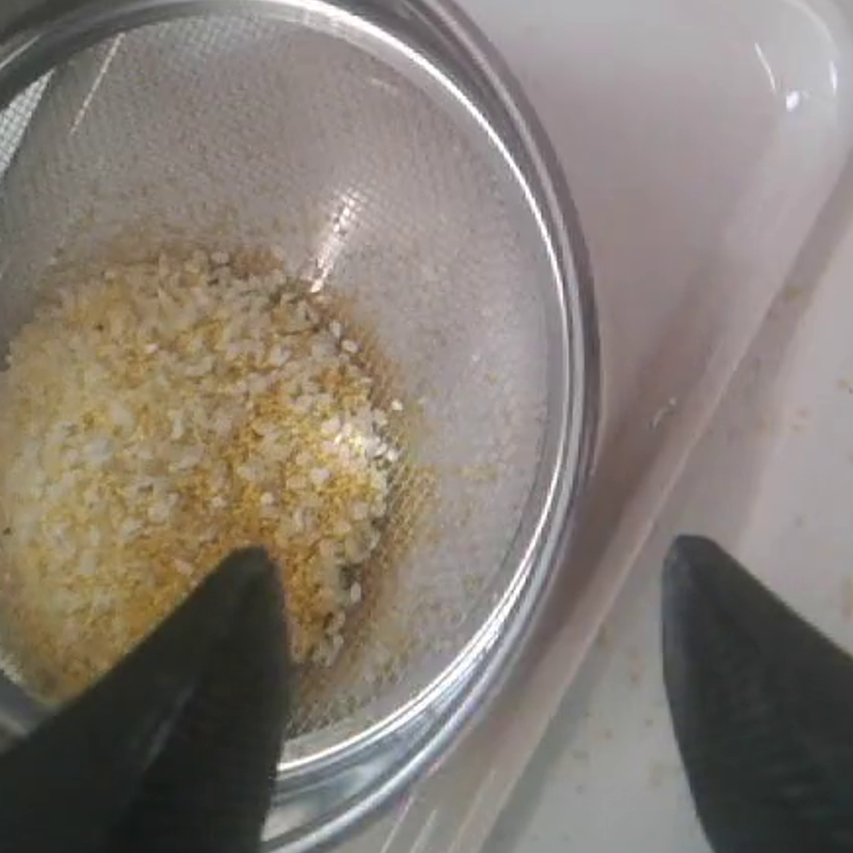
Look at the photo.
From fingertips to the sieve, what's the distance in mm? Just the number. 186
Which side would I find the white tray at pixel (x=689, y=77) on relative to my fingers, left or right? right
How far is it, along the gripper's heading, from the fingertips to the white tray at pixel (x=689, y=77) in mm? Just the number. 129
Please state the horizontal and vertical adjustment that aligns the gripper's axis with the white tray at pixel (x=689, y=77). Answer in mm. right 54, up 57
